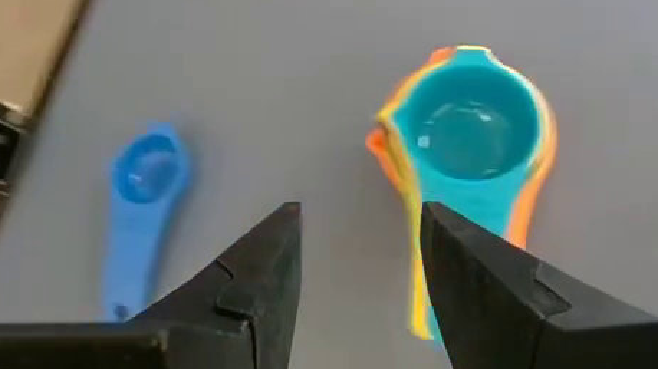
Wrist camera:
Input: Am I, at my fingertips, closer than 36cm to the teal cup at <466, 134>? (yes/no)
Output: Yes
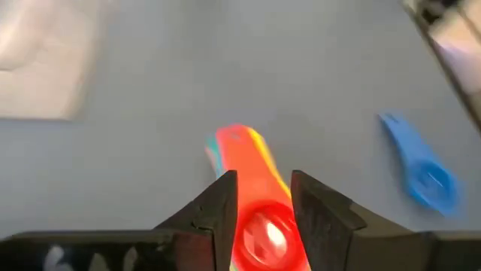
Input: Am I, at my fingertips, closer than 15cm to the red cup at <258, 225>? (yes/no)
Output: Yes
